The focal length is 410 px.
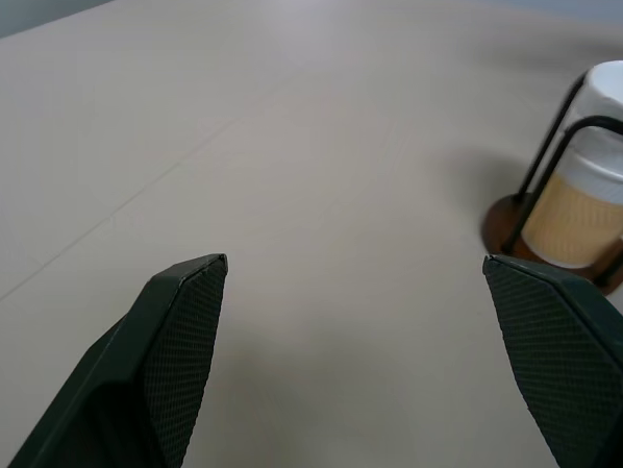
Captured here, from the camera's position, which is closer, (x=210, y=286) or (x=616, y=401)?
(x=616, y=401)

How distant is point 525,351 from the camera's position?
0.08 metres

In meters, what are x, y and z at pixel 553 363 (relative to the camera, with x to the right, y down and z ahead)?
(0.044, 0.023, 0.073)

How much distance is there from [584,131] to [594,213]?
52mm

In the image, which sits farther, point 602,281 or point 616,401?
point 602,281

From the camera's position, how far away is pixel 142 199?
361mm

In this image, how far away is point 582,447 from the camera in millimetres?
65

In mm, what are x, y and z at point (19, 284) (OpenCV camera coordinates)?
(-214, 37, 296)

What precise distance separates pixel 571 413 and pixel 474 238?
269 millimetres

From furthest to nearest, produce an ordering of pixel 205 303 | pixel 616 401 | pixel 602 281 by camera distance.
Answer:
1. pixel 602 281
2. pixel 205 303
3. pixel 616 401

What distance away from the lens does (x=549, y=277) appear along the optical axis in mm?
78

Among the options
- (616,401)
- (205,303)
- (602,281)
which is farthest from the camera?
(602,281)

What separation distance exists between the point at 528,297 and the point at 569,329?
0.01 meters

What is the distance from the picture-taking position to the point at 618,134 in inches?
8.76

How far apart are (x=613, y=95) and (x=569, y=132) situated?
28 mm

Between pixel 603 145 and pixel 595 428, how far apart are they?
0.727 ft

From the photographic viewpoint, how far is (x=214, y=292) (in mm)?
91

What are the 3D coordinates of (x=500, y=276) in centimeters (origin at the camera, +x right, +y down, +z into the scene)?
(4.4, 1.0, 9.5)

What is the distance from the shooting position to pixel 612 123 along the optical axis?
22.0cm

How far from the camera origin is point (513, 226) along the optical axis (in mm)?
307

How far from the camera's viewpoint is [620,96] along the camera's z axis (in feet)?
0.75
